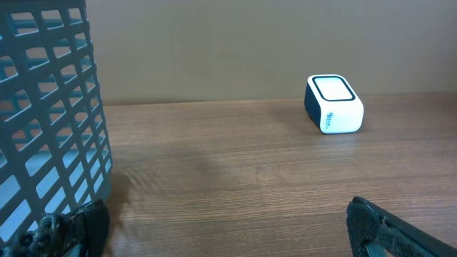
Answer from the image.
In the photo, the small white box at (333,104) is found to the right of the gripper.
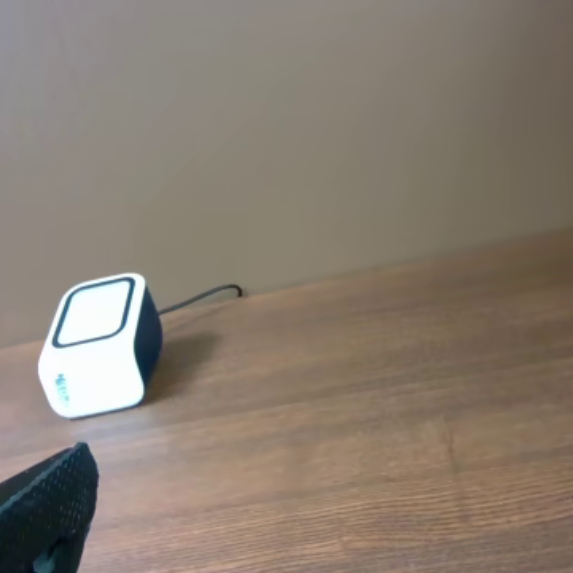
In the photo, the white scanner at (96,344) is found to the left of the gripper.
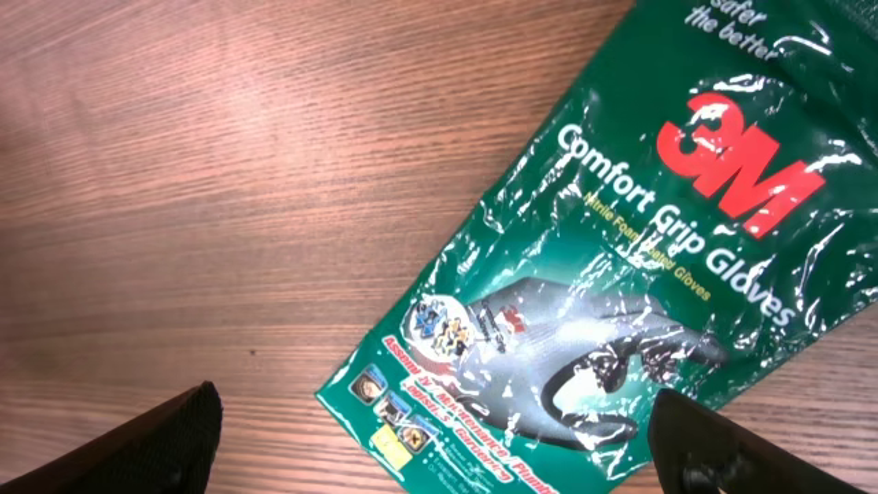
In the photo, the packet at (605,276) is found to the right of the gripper.
